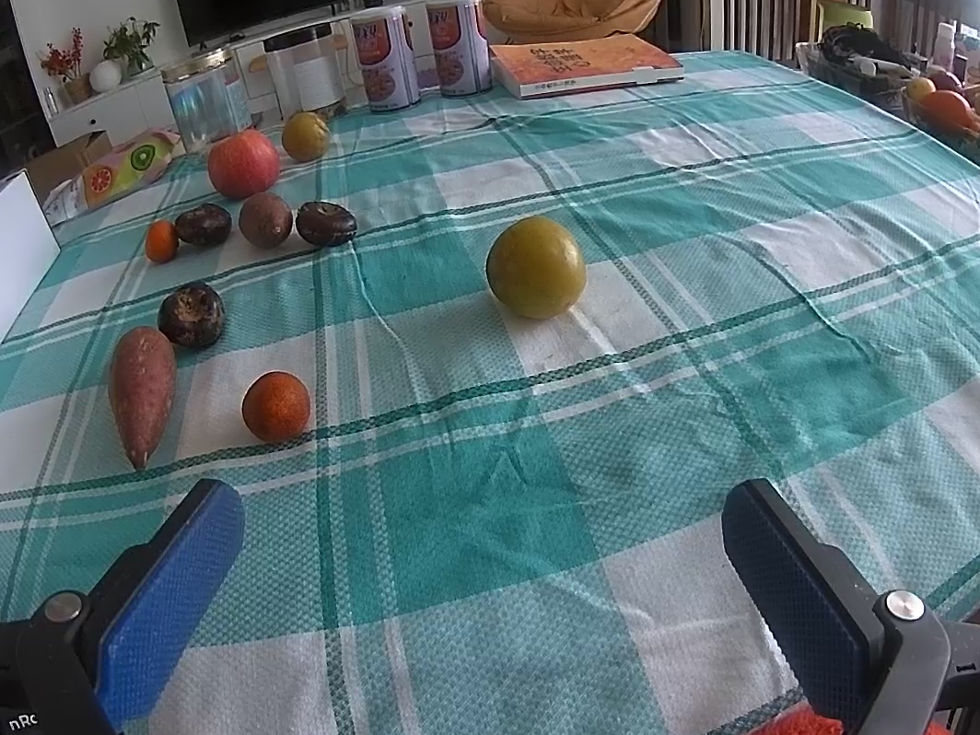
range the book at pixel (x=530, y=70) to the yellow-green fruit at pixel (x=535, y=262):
42 centimetres
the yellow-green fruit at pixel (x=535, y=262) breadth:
5 centimetres
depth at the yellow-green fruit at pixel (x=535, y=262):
27 centimetres
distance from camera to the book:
60 centimetres
